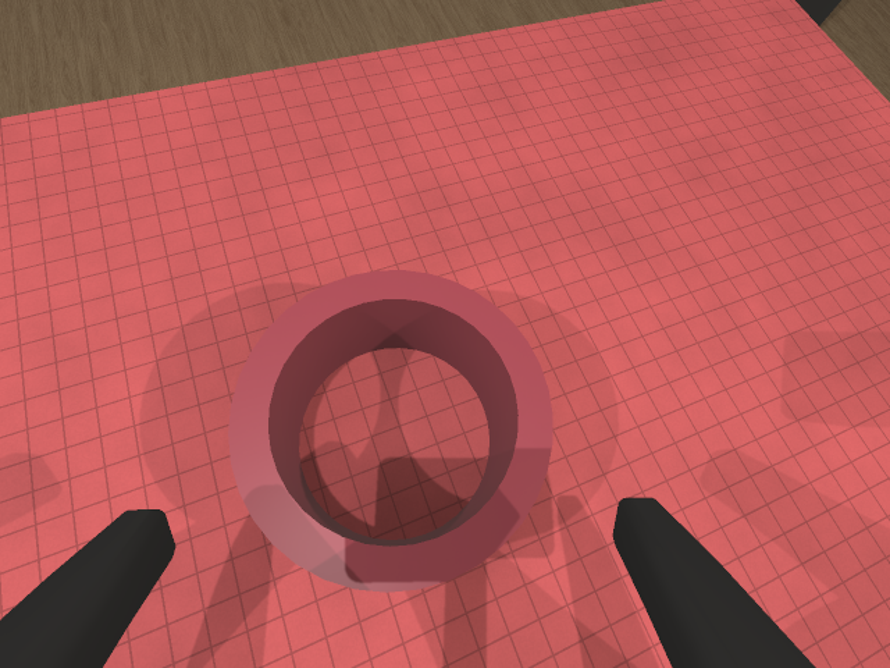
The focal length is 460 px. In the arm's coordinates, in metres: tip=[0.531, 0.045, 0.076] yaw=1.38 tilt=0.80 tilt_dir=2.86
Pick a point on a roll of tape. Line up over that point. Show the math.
Roll of tape: pixel (358, 331)
Going straight down, the gripper lands at: (395, 523)
Gap right in the image ≈ -0.015 m
Gap up in the image ≈ 0.067 m
Image right, in the arm's axes = (cos(yaw), sin(yaw)) = (cos(1.38), sin(1.38)) = (0.190, 0.982)
Image up, in the arm's axes = (-sin(yaw), cos(yaw)) = (-0.982, 0.190)
Move = gap right · image right + gap up · image up = -0.015 · (0.190, 0.982) + 0.067 · (-0.982, 0.190) = (-0.069, -0.002) m
Target = tip + move = (0.531, 0.045) + (-0.069, -0.002) = (0.462, 0.043) m
Length of the move = √((-0.069)² + (-0.002)²) = 0.069 m
Lined up already (within 0.02 m)? 0.069 ≥ 0.02, so no
